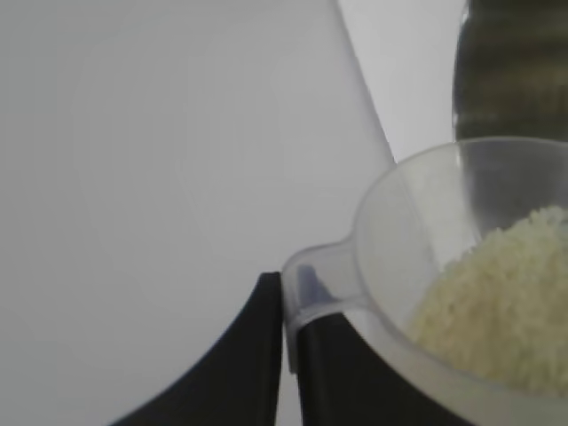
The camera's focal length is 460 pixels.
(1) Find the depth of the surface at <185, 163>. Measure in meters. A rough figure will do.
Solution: Approx. 0.55 m
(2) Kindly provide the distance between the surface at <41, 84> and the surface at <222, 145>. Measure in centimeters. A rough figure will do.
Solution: Approx. 22 cm
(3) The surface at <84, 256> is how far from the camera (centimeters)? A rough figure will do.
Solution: Approx. 50 cm
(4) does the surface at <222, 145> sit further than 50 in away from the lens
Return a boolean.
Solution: False
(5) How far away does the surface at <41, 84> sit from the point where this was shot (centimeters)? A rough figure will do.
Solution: Approx. 54 cm
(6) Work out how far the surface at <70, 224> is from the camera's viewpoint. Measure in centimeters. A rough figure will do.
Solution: Approx. 50 cm
